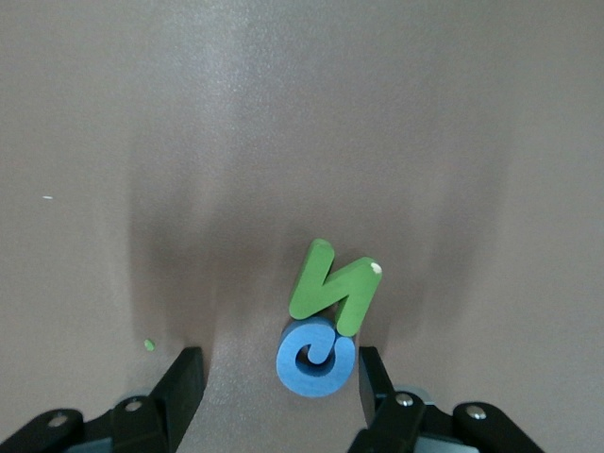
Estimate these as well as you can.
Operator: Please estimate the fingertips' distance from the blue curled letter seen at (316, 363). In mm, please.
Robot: 22 millimetres
